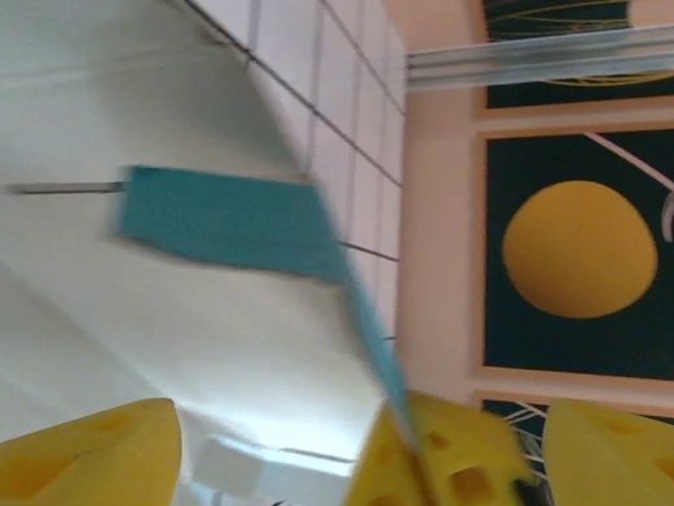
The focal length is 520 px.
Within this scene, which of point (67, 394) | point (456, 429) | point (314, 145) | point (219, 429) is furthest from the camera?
point (314, 145)

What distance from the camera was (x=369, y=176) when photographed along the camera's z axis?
1.851ft

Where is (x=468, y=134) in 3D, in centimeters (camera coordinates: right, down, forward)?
(18.5, -16.5, 71.2)

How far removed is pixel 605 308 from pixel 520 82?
1.046ft

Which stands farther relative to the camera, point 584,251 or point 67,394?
point 584,251

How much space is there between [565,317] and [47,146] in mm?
621

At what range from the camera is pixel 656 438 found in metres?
0.073

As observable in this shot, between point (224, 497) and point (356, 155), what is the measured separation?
0.332m

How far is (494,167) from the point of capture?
2.285ft

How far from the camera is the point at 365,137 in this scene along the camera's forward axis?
546 millimetres

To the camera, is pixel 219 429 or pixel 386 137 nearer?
pixel 219 429

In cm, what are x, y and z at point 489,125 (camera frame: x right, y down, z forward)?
(21.2, -17.7, 70.4)

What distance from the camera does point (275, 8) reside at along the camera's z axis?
1.166 ft

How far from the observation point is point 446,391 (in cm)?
68.8

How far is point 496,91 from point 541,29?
100 mm

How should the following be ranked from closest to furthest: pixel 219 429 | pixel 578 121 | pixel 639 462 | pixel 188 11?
1. pixel 639 462
2. pixel 188 11
3. pixel 219 429
4. pixel 578 121

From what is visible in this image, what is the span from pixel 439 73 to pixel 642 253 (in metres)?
0.357

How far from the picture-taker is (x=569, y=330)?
2.133 feet

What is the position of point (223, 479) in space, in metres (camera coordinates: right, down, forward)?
(-0.066, 0.131, 0.304)

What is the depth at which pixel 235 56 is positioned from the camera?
0.310 metres

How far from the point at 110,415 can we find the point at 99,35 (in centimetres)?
18.5

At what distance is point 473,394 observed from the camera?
0.677 meters

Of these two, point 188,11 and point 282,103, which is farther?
point 282,103
